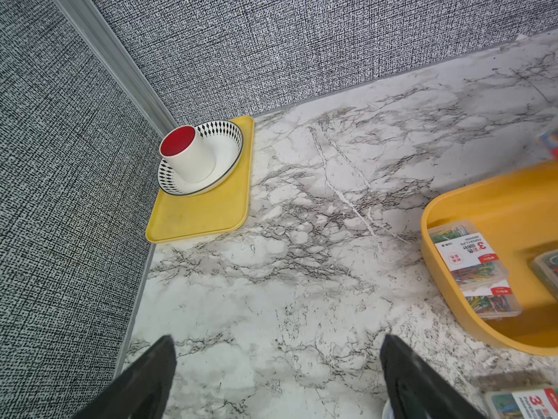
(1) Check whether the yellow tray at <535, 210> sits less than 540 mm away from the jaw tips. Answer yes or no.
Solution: Yes
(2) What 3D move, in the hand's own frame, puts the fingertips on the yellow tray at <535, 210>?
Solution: 330 mm right / 41 mm down / 202 mm forward
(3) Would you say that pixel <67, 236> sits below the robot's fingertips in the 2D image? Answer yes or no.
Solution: No
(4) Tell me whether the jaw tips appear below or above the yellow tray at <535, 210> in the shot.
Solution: Below
